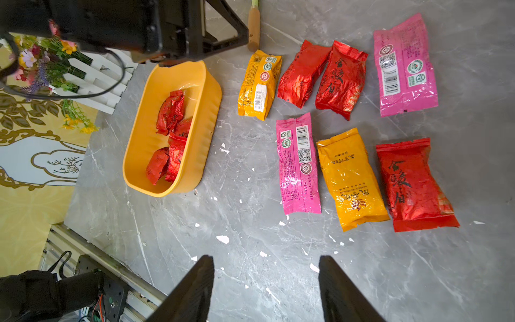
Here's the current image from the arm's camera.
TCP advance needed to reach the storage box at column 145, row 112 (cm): 31.8
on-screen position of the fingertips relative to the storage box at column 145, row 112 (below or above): below
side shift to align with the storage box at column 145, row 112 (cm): left: 25.0
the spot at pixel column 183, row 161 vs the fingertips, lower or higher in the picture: higher
